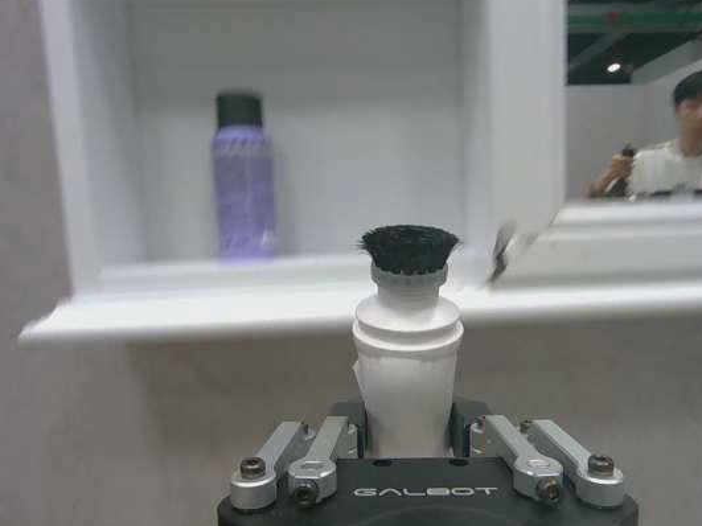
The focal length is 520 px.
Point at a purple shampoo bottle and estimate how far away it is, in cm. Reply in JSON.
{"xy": [242, 167], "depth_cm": 36.5}
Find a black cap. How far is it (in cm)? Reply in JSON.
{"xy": [239, 107], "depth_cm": 37.0}
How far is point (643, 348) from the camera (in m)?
0.477
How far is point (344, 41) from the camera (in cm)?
41.1
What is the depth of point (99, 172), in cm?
34.1
